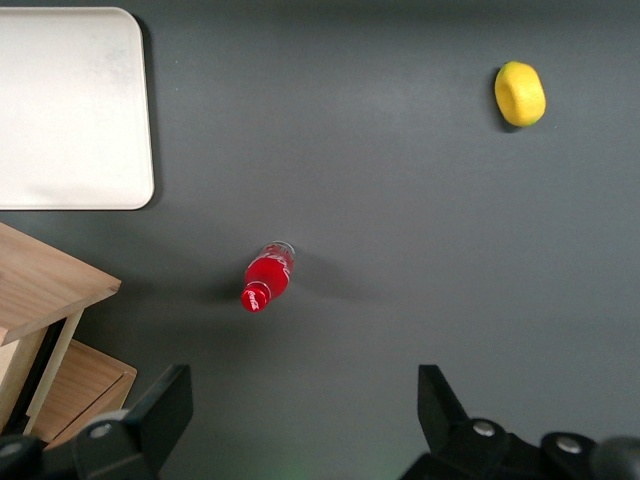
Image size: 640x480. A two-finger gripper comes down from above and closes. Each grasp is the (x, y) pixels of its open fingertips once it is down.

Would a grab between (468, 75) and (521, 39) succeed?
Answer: No

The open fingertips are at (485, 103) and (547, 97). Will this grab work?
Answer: Yes

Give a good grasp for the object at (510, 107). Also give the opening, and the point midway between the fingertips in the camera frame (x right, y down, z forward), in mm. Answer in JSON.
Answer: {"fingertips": [[486, 106], [545, 89]], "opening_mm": 84, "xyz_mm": [268, -199, 535]}

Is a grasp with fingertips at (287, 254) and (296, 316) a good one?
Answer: No

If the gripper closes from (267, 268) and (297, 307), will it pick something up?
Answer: No

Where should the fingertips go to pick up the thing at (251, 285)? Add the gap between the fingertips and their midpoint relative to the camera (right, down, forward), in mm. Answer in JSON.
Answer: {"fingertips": [[245, 263], [274, 316]], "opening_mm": 69, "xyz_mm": [-71, 55, 426]}

